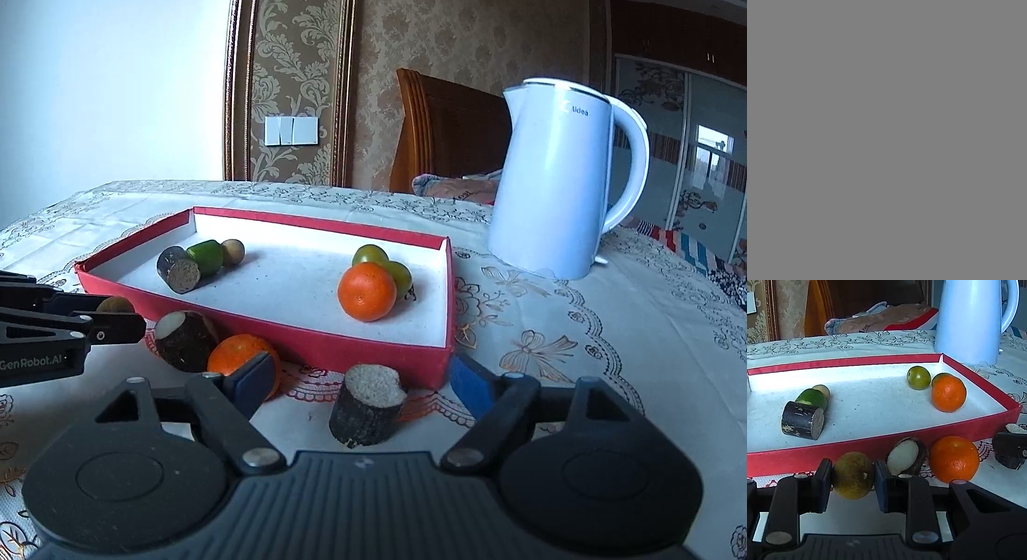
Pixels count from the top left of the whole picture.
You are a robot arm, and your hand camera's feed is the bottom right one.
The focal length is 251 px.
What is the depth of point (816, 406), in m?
0.243
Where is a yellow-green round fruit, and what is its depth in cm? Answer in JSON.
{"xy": [851, 471], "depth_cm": 13.5}
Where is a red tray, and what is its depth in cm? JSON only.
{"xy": [801, 457], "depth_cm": 19.4}
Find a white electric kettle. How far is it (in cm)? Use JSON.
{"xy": [971, 309], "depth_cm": 42.6}
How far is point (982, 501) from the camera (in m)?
0.079
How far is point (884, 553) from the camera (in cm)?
5.4
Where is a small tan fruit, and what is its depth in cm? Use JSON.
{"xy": [821, 389], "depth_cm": 29.4}
